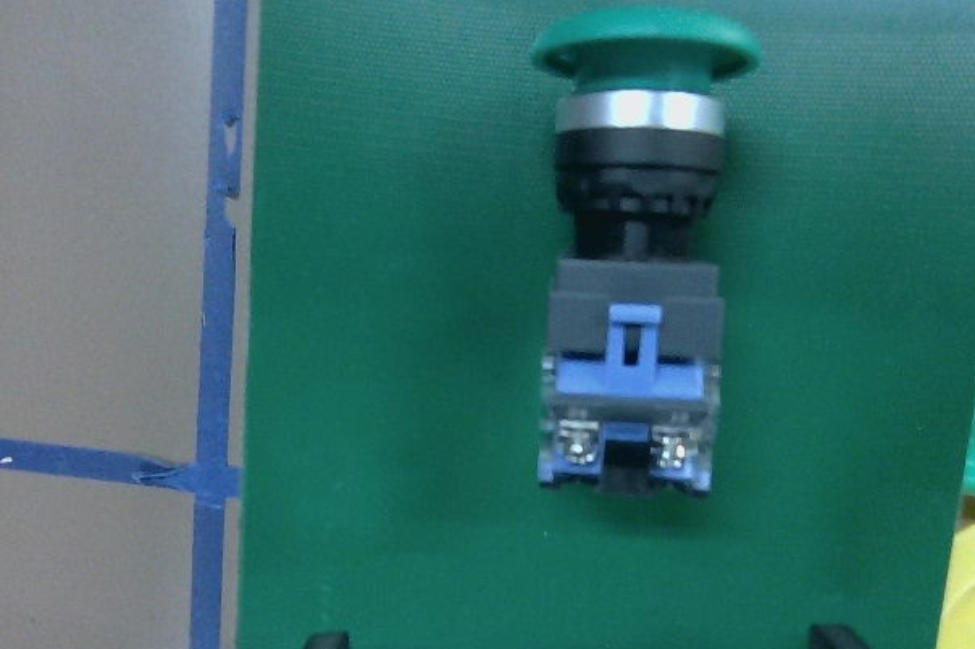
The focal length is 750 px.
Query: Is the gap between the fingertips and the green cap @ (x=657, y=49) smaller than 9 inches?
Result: Yes
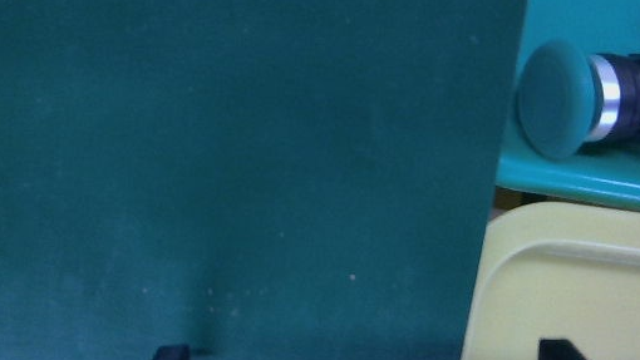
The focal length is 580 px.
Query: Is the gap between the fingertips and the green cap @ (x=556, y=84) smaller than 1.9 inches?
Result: No
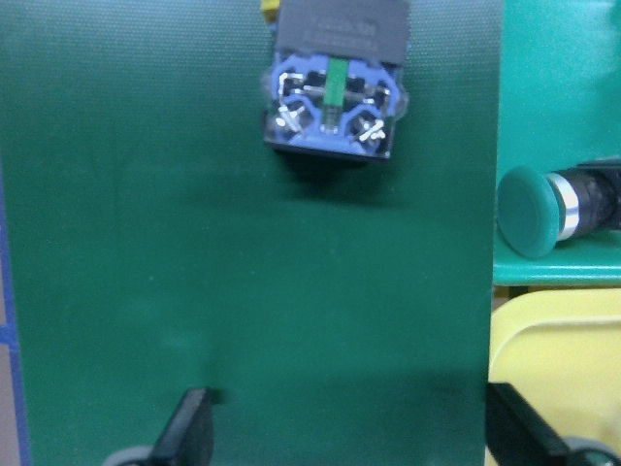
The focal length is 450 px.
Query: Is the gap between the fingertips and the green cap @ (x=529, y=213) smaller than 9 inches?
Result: Yes
